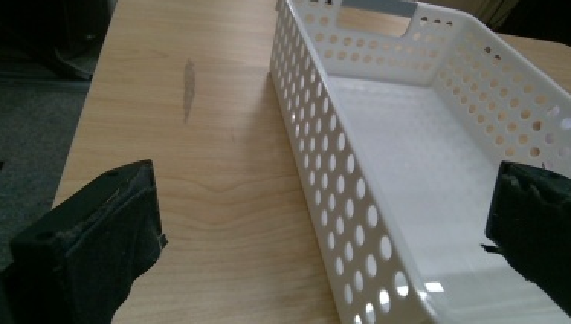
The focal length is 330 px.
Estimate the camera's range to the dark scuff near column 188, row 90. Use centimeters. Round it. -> 28 cm
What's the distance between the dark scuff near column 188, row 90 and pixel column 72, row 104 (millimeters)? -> 1076 mm
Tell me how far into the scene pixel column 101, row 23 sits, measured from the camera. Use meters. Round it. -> 1.31 m
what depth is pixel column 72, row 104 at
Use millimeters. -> 1131 mm
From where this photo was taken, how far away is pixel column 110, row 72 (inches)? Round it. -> 11 in
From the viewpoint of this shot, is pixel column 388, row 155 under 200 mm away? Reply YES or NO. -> NO
